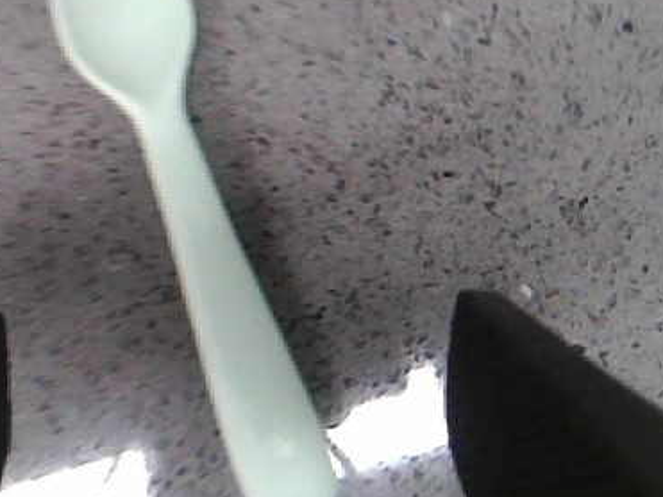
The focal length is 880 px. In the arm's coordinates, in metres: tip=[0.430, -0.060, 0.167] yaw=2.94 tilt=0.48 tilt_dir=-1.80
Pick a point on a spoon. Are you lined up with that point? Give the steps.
Spoon: at (183, 204)
Where the gripper would land: (211, 300)
Error right in the image: about -0.008 m
Error up in the image: about 0.022 m
Image right, in the arm's axes = (cos(yaw), sin(yaw)) = (cos(2.94), sin(2.94)) = (-0.980, 0.200)
Image up, in the arm's axes = (-sin(yaw), cos(yaw)) = (-0.200, -0.980)
Move = error right * image right + error up * image up = -0.008 * (-0.980, 0.200) + 0.022 * (-0.200, -0.980) = (0.003, -0.023) m
New position = tip + move = (0.430, -0.060) + (0.003, -0.023) = (0.433, -0.083) m
Distance to move = sqrt(0.003^2 + (-0.023)^2) = 0.023 m
Lined up (within 0.02 m)? 0.023 >= 0.02, so no
